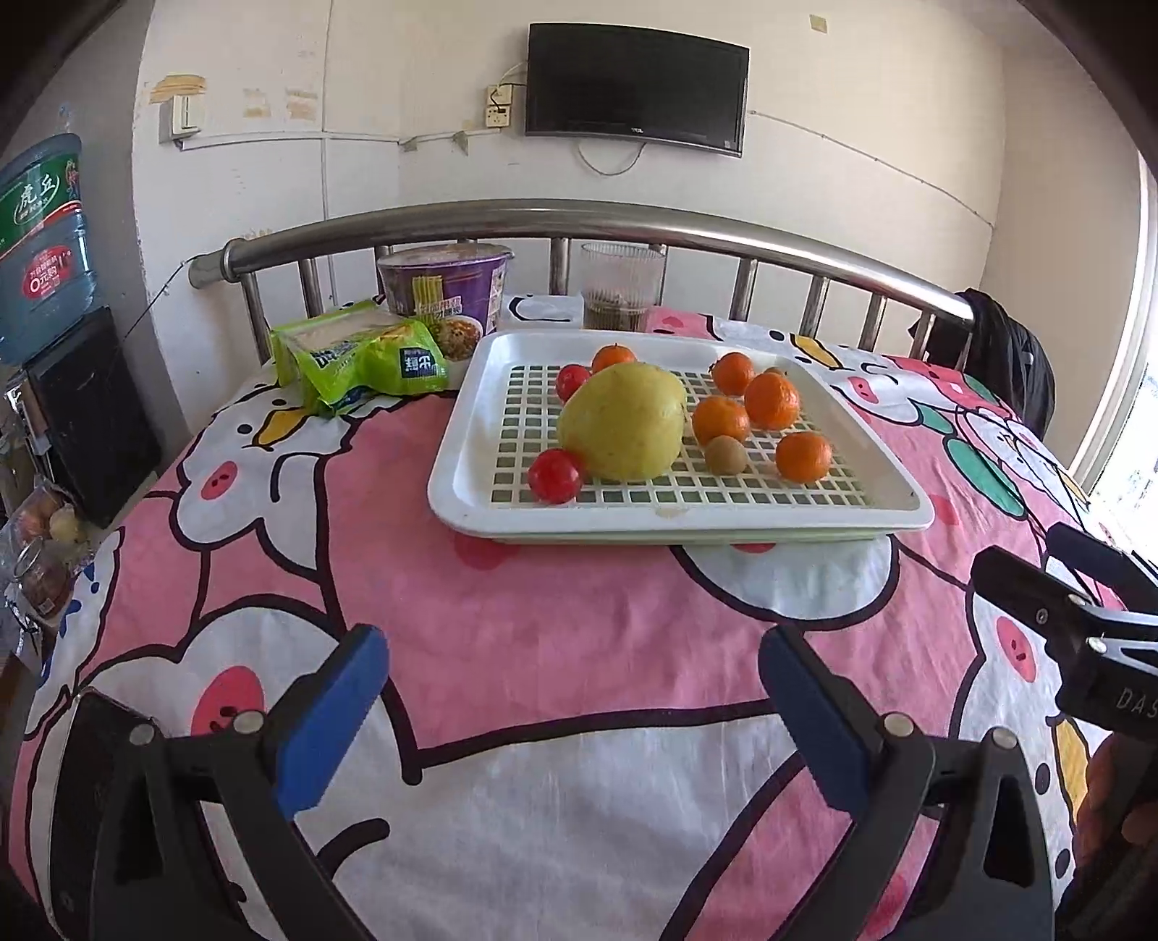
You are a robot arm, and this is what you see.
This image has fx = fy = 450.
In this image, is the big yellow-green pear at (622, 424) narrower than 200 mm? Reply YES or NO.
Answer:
YES
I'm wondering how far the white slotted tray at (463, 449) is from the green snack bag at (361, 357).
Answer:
Approximately 147 mm
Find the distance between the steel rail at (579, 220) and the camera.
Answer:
Approximately 532 mm
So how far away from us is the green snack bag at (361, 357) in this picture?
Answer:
Approximately 306 mm
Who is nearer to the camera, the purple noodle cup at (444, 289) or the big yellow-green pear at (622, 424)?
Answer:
The big yellow-green pear
